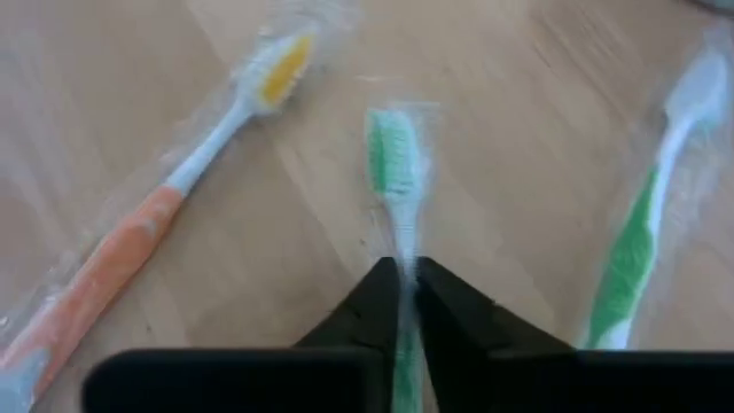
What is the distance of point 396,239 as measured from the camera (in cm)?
10.5

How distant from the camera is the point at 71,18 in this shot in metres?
0.118

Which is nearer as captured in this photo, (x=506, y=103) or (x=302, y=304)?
(x=302, y=304)

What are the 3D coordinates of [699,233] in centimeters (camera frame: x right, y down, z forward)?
(10.2, 0.8, 11.3)

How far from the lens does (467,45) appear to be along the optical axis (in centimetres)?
12.5

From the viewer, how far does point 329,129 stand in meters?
0.114

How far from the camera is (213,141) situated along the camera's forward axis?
10.6 centimetres

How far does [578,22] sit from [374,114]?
0.084 metres

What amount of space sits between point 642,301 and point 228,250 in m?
0.119

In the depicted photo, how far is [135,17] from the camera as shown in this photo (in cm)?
12.0

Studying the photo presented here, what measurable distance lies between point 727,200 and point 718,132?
0.075 feet

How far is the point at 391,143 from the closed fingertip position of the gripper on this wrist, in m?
0.038

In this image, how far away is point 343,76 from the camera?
119 mm

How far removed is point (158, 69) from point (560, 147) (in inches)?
5.10

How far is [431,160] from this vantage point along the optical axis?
11.3 centimetres

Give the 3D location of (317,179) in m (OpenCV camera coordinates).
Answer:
(-0.015, -0.008, 0.109)

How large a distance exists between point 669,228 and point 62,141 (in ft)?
0.603

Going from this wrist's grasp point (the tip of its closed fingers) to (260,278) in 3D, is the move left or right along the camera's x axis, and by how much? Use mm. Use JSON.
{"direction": "left", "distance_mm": 40}

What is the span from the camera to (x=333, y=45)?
122 mm

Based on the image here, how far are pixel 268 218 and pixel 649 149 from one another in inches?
4.84

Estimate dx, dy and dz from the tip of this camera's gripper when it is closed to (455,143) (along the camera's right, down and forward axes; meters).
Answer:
(0.017, -0.039, 0.006)

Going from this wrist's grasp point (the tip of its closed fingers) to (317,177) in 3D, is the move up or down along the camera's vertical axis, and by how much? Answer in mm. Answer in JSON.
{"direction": "up", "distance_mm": 28}

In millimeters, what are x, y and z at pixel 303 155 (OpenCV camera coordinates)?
(-20, -16, 111)
